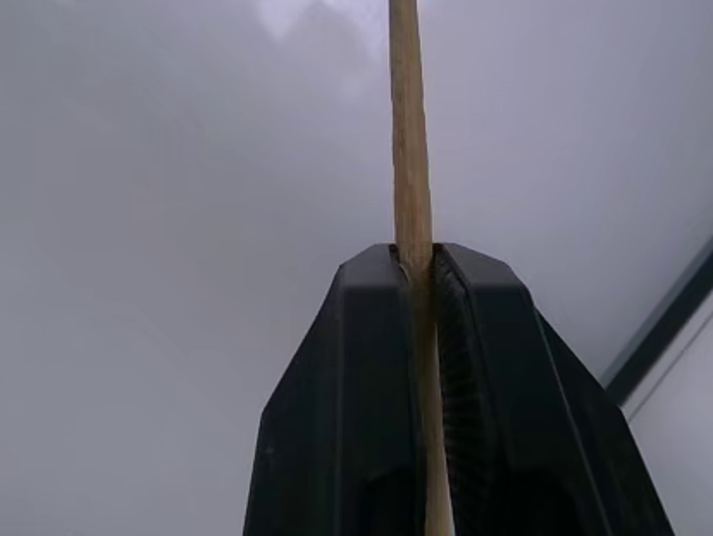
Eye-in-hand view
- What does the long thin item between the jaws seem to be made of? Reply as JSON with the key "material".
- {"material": "wood"}
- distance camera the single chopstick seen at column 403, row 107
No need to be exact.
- 107 mm
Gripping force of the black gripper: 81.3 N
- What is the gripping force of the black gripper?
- The gripping force of the black gripper is 81.3 N.
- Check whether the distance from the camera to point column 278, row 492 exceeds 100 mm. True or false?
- false
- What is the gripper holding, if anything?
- The gripper is holding a thin, light brown stick between its two black fingers.
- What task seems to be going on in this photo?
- The robot seems to be picking up or moving a thin stick over a pale, smooth surface.
